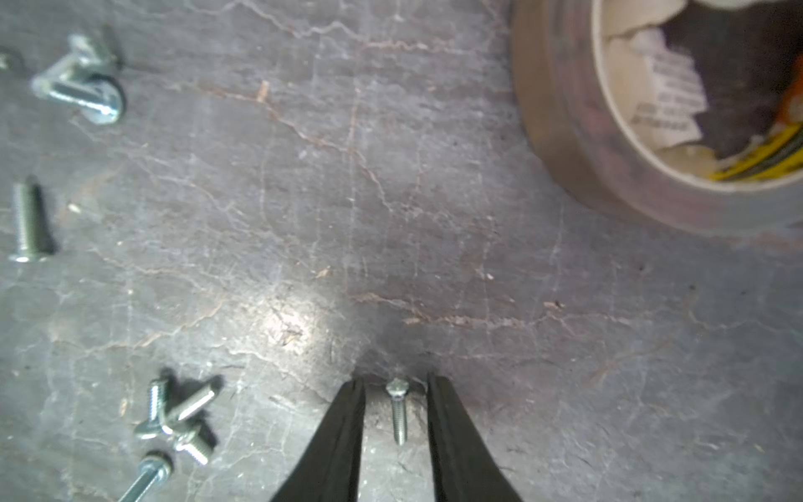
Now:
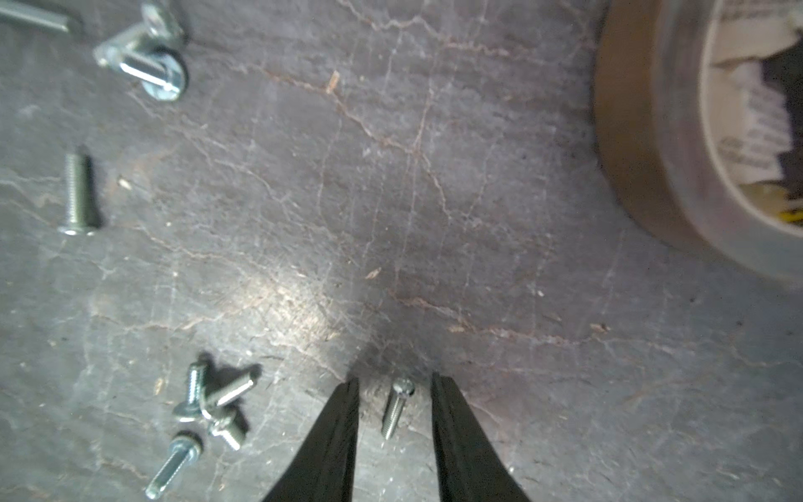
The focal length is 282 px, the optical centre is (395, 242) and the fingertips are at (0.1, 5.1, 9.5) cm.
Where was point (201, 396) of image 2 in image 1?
[162, 412]
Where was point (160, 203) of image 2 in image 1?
[110, 224]
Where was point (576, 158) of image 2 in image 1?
[505, 139]
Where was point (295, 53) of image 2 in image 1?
[224, 67]
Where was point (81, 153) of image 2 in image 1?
[30, 182]
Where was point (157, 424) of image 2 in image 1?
[125, 446]
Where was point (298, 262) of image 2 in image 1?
[248, 268]
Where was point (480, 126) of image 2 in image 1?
[409, 119]
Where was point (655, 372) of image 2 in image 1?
[615, 345]
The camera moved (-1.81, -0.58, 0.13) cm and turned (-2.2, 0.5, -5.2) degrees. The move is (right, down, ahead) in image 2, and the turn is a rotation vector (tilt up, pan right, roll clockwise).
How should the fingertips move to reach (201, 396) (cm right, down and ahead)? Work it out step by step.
In image 1: (162, 412)
Lens distortion: small
With the camera's turn undone = (162, 412) rotated by (2.2, -0.5, 5.2) degrees = (149, 377)
Parallax in x = 149 - 201 = -52 px
Pixels from centre = 149 - 395 = -246 px
Depth = (focal length · move right - pixels from centre · move ahead) / parallax = (282 · (-1.81) - (-246) · 0.13) / (-52) = (-510.42 - (-31.98)) / (-52) = -478.44 / (-52) = 9.2 cm
Right of the camera ≈ -6.3 cm
Down from the camera ≈ 4.7 cm
From the fingertips = (right, down, depth) - fingertips = (-6.3, 4.7, 9.2) - (0.1, 5.1, 9.5) = (-6.4, -0.4, -0.3) cm
Would the fingertips close on that exact spot? no
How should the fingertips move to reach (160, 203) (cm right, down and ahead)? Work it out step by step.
In image 1: (110, 224)
Lens distortion: small
With the camera's turn undone = (110, 224) rotated by (2.2, -0.5, 5.2) degrees = (107, 187)
Parallax in x = 107 - 160 = -53 px
Pixels from centre = 107 - 395 = -288 px
Depth = (focal length · move right - pixels from centre · move ahead) / parallax = (282 · (-1.81) - (-288) · 0.13) / (-53) = (-510.42 - (-37.44)) / (-53) = -472.98 / (-53) = 8.9 cm
Right of the camera = (x - centre x) · depth / focal length = (160 - 395) · 8.9 / 282 = -7.4 cm
Down from the camera = (y - centre y) · depth / focal length = (203 - 242) · 8.9 / 282 = -1.2 cm
From the fingertips = (right, down, depth) - fingertips = (-7.4, -1.2, 8.9) - (0.1, 5.1, 9.5) = (-7.5, -6.3, -0.6) cm
Would the fingertips close on that exact spot? no
